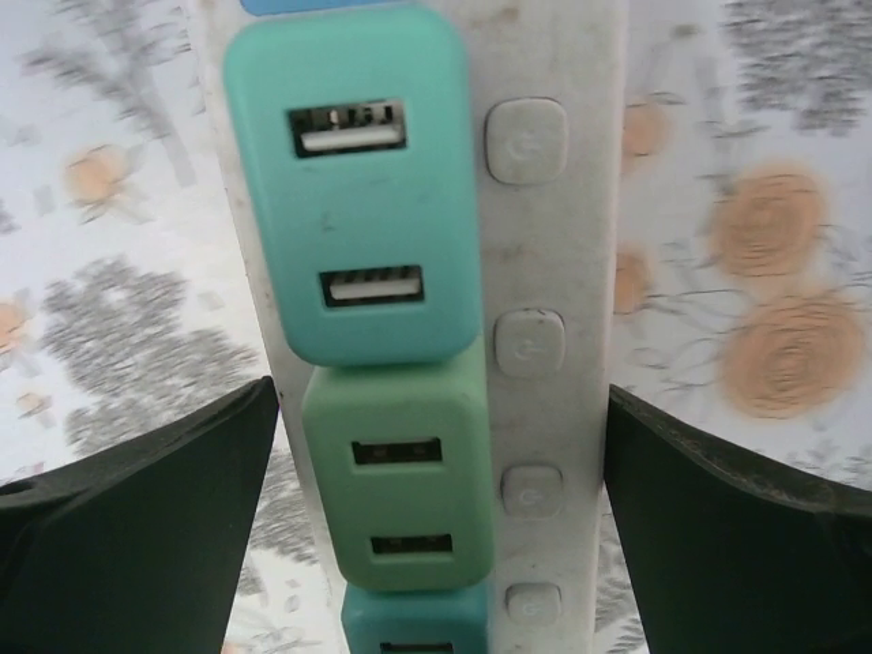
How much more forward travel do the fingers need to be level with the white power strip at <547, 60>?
0.9 cm

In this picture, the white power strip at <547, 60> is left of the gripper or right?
right

